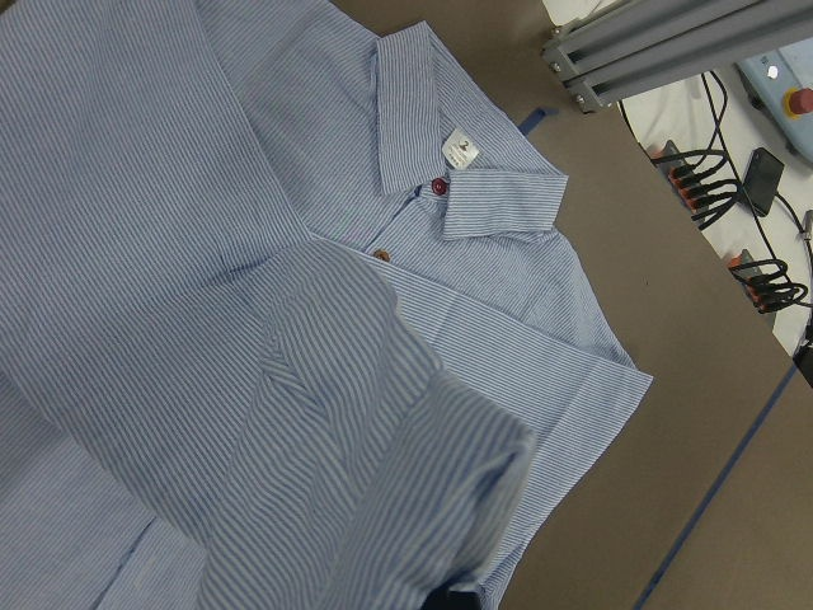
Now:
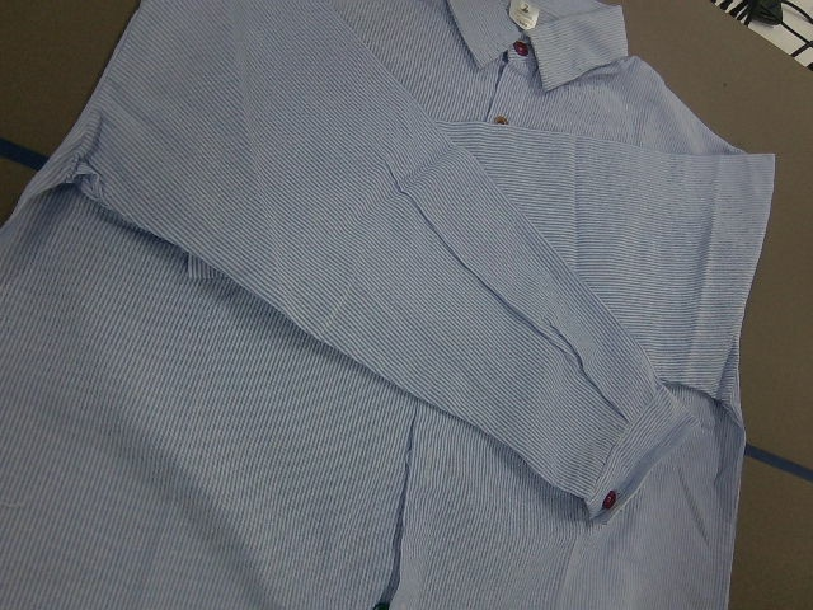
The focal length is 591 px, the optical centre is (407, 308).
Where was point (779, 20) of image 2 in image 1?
[763, 215]
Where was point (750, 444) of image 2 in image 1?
out of view
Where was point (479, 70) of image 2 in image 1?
[383, 195]
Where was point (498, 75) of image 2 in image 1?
[401, 207]
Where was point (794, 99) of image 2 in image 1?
[712, 321]
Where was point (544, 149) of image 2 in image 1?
[416, 296]
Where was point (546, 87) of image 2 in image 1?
[448, 236]
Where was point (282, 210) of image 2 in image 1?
[92, 278]
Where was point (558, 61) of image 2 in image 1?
[472, 212]
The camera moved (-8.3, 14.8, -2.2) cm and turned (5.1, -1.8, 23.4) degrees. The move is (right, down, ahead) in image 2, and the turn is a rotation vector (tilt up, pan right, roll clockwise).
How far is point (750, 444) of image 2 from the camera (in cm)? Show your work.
In image 1: out of view, so can't triangulate
Depth by eye ≈ 49.0 cm
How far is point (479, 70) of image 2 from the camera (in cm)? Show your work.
In image 1: (383, 195)
Lens distortion: small
With the camera's turn undone = (383, 195) rotated by (-5.1, 1.8, -23.4) degrees = (369, 262)
Parallax in y = 262 - 70 = 192 px
Pixels from centre = 262 - 308 = -46 px
Depth = (focal length · move down - pixels from centre · move ahead) / parallax = (591 · 14.8 - (-46) · (-2.2)) / 192 = (8746.8 - 101.2) / 192 = 8645.6 / 192 = 45.0 cm
